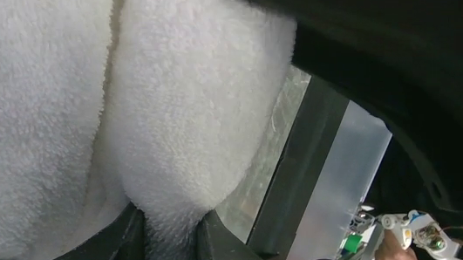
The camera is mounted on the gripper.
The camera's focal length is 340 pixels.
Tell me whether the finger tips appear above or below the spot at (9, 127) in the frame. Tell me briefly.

The finger tips appear below the spot at (9, 127) in the frame.

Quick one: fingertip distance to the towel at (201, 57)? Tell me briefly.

Estimated at 0.066 m.

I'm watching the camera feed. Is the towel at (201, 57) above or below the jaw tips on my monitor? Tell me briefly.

The towel at (201, 57) appears above the jaw tips in the photo.

